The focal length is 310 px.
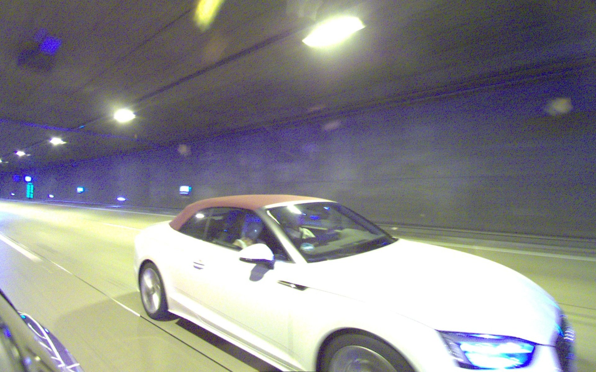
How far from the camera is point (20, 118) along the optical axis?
15260mm

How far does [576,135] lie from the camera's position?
7.61 meters

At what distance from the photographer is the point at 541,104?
8056 millimetres

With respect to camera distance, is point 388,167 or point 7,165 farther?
point 7,165

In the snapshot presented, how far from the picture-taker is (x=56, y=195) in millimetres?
37237

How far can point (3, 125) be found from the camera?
1702 centimetres

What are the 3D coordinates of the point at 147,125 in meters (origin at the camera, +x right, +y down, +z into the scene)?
(-7.71, -3.06, 16.42)

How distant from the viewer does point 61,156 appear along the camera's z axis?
100ft

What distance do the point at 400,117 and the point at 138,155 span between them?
20.4 metres

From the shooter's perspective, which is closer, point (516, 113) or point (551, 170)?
point (551, 170)

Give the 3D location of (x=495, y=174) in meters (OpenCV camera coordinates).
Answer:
(5.67, -0.28, 8.66)

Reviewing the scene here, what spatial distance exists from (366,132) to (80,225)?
12492mm

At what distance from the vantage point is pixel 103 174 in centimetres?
2841

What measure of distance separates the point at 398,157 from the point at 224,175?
966cm

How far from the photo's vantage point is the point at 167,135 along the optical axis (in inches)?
748

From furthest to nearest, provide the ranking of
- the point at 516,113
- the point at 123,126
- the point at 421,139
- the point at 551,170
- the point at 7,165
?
the point at 7,165 > the point at 123,126 > the point at 421,139 > the point at 516,113 > the point at 551,170

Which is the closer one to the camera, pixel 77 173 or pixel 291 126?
pixel 291 126

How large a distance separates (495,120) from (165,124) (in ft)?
47.4

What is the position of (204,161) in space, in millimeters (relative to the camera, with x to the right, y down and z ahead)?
(-5201, -1327, 18182)

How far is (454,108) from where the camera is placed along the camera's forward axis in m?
9.45

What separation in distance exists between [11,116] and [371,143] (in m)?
16.8

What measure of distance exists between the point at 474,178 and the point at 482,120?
165 centimetres

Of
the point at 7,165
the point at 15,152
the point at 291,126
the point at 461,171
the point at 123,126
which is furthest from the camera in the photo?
the point at 7,165
